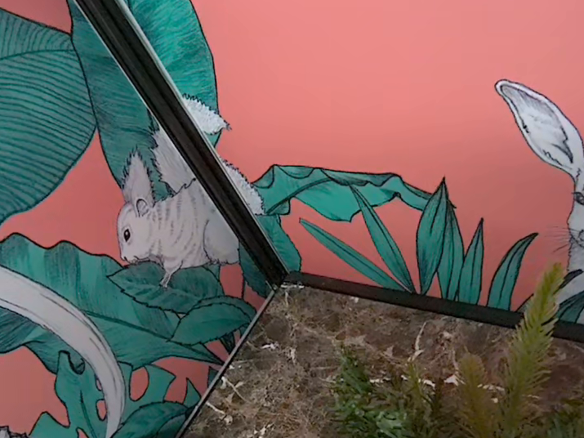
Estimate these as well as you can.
Input: Point (296, 330) vs point (454, 103): how much deeper into the scene is the first? Answer in centimeters.
Output: 28.0 cm, approximately.
Input: Give me the depth of point (162, 54). Answer in centimeters.
Output: Roughly 77.1 cm.
Input: Please compare point (571, 226) and point (483, 282) and say which is nearer to the camera.
Output: That's point (571, 226).
